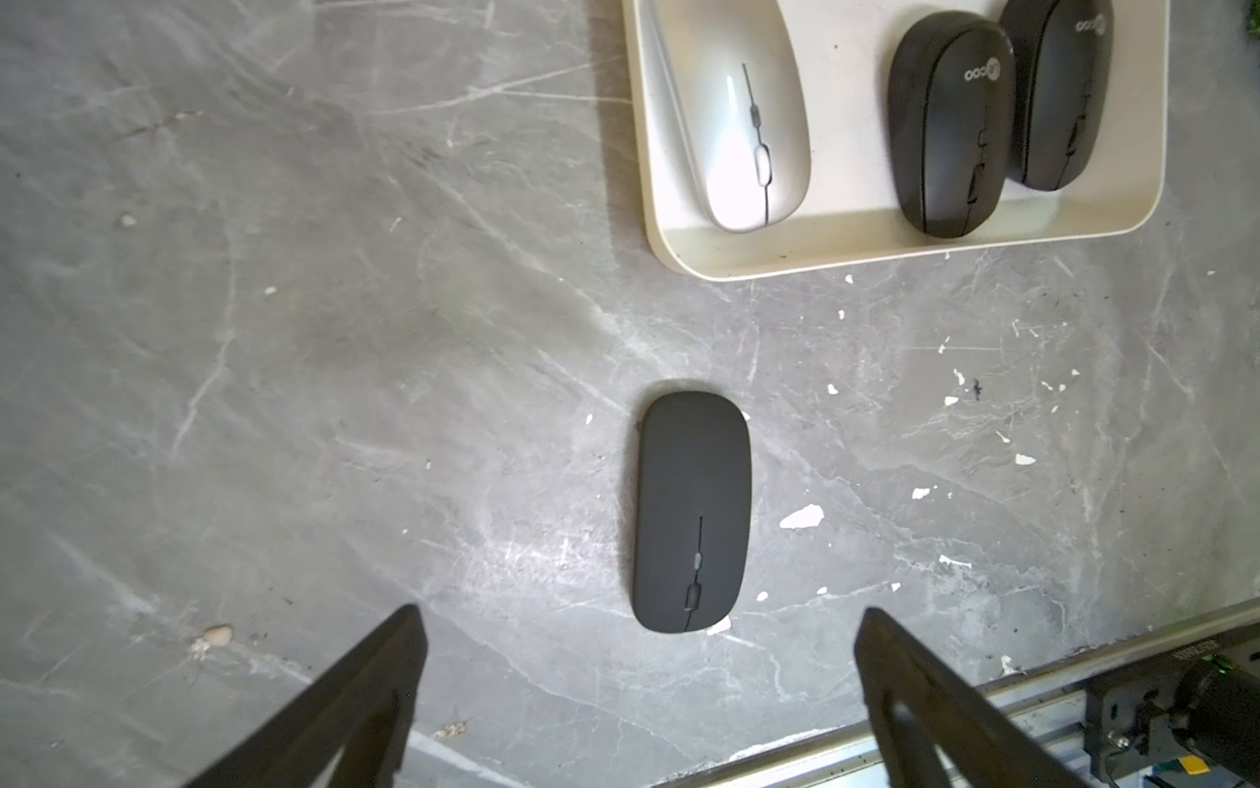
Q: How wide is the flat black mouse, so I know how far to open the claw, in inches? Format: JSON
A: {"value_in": 2.2}
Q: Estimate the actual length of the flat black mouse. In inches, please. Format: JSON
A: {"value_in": 4.3}
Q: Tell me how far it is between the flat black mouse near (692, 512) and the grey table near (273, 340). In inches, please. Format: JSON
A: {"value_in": 7.4}
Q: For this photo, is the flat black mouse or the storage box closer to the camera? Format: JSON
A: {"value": "flat black mouse"}
